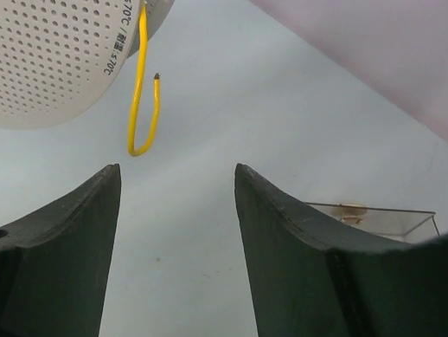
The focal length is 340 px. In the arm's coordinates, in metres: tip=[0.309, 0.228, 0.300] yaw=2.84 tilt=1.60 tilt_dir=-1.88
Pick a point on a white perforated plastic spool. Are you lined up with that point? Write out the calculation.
White perforated plastic spool: at (15, 51)
Going straight down, the gripper lands at: (175, 319)
Gap right in the picture ≈ -0.075 m
Gap up in the picture ≈ 0.046 m
Picture right, in the arm's axes = (cos(yaw), sin(yaw)) = (cos(2.84), sin(2.84)) = (-0.955, 0.297)
Picture up, in the arm's axes = (-sin(yaw), cos(yaw)) = (-0.297, -0.955)
Move = gap right × picture right + gap up × picture up = -0.075 × (-0.955, 0.297) + 0.046 × (-0.297, -0.955) = (0.058, -0.066) m
Target = tip + move = (0.309, 0.228) + (0.058, -0.066) = (0.367, 0.162) m
Distance to move = √(0.058² + (-0.066)²) = 0.088 m
Lined up (within 0.02 m)? 0.088 ≥ 0.02, so no
